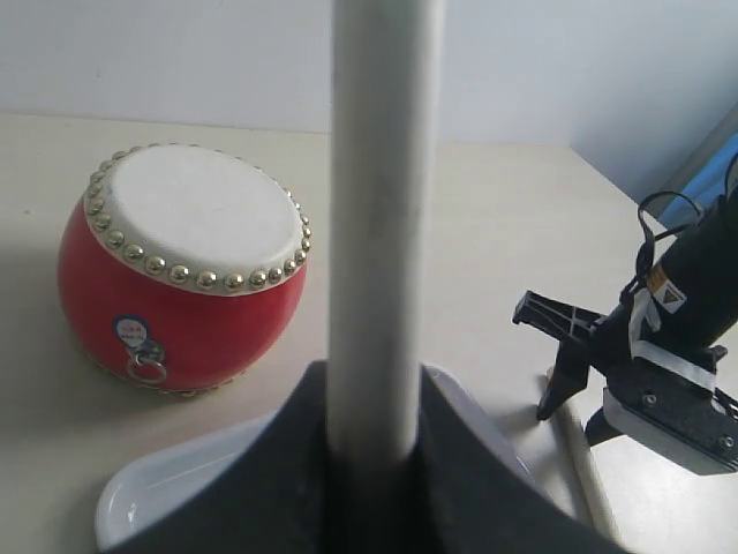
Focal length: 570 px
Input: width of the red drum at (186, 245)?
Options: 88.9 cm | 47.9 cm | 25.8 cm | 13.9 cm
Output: 13.9 cm
